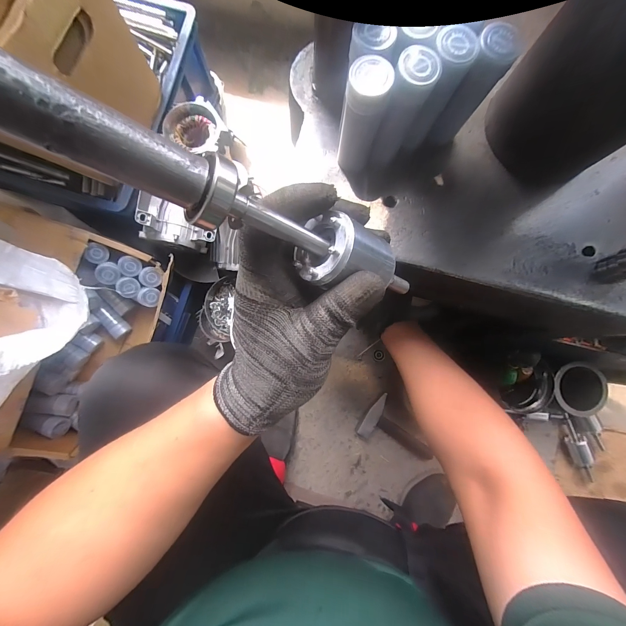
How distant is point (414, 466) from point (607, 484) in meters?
0.493

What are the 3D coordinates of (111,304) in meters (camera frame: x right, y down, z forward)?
(-0.382, -0.016, 0.543)

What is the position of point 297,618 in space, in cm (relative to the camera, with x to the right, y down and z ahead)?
(-1.3, 24.3, 22.7)

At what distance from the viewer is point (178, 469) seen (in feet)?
0.668

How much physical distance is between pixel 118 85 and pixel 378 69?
397mm

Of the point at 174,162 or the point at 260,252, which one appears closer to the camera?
the point at 174,162

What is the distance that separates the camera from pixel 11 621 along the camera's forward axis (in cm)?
18.4

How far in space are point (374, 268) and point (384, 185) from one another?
0.189 meters

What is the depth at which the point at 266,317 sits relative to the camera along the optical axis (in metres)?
0.167

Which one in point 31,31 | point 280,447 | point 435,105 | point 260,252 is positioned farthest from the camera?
point 280,447

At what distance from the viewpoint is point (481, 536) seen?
261mm

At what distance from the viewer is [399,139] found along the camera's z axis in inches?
11.65

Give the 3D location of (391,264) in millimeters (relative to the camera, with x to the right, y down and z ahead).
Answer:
(51, -31, 186)

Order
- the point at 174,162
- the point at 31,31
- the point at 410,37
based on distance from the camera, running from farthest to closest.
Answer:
the point at 31,31 > the point at 410,37 > the point at 174,162

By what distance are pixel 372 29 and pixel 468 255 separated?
0.221 m

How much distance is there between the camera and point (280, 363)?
0.169 meters

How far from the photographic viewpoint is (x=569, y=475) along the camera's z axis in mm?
716

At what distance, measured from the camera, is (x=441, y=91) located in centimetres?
24.6

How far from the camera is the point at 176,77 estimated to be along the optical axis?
505 mm

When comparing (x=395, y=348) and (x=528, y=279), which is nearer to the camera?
(x=528, y=279)

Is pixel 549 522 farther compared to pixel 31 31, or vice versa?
pixel 31 31

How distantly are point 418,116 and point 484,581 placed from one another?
1.369 ft

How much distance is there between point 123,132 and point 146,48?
0.614m
